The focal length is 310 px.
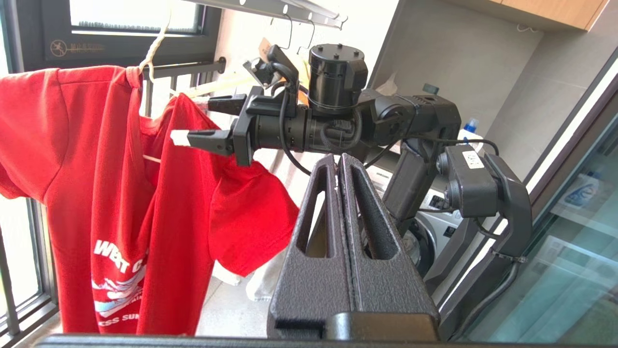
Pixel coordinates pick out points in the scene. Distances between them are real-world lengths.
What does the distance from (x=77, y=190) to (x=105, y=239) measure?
0.071 meters

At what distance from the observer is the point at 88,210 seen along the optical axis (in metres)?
0.409

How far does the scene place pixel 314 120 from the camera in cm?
36.6

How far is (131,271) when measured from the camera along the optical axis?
0.433 meters

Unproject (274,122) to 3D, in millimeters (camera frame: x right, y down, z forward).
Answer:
(-39, -64, 363)

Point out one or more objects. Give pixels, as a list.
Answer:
- washing machine (435, 227)
- grey rail (285, 10)

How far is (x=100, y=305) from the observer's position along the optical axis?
1.459ft

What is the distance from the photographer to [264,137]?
0.370 metres

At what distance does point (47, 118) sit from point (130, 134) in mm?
82

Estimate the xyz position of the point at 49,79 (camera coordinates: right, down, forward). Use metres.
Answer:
(-0.281, -0.109, 0.342)

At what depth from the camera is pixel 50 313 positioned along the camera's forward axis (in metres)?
0.921

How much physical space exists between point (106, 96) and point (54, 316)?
939mm

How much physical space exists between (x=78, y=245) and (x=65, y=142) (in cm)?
14.5

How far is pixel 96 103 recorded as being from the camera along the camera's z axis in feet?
1.215

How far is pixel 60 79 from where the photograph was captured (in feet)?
1.144
